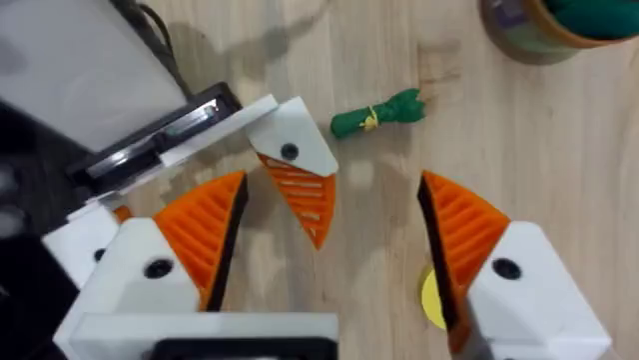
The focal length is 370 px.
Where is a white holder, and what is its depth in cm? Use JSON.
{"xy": [290, 140], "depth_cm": 22.3}
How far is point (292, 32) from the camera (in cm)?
38.1
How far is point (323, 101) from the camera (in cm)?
39.2
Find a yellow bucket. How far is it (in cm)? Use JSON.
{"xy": [519, 29], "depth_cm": 33.6}
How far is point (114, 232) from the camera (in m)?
0.22
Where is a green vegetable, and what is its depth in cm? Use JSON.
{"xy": [379, 114], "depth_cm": 37.8}
